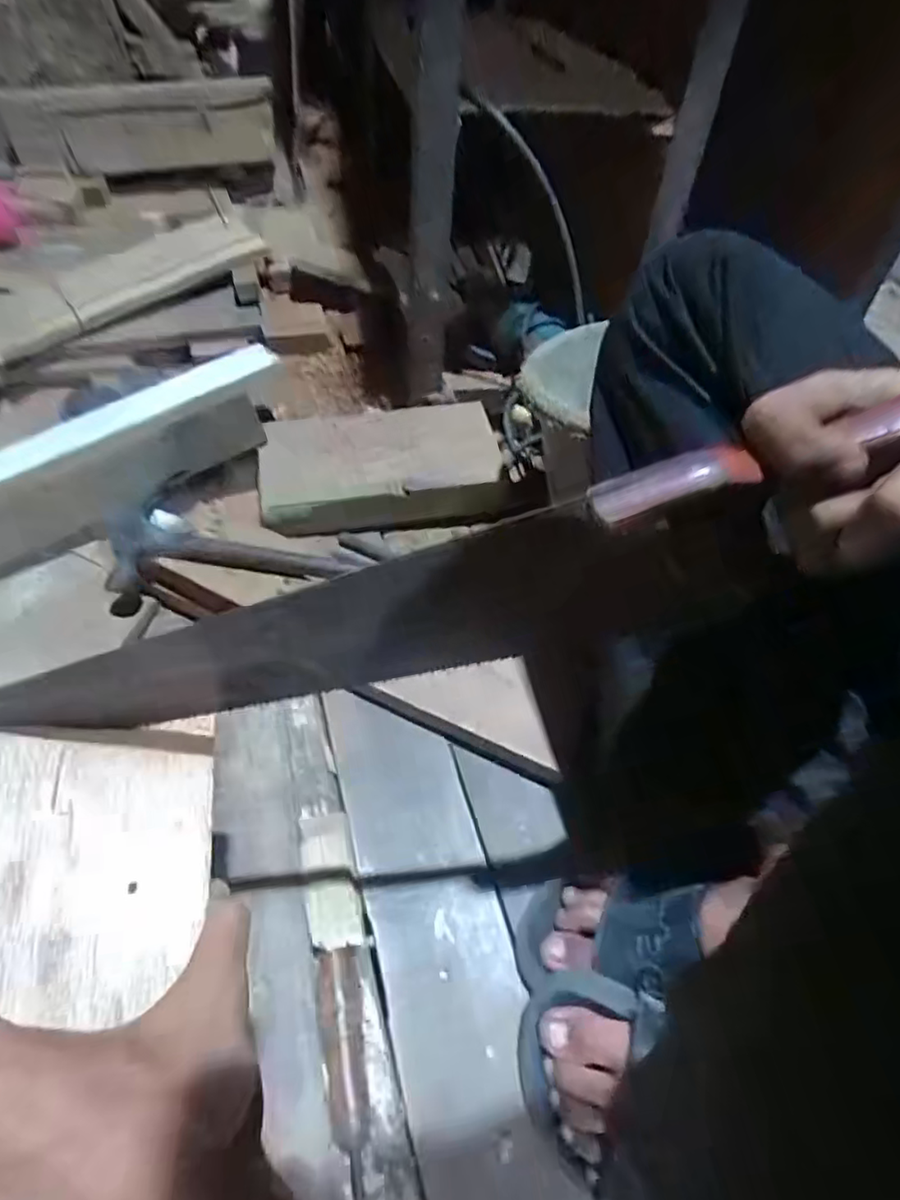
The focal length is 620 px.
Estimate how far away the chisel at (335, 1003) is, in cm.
45.3
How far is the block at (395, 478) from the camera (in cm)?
73.7
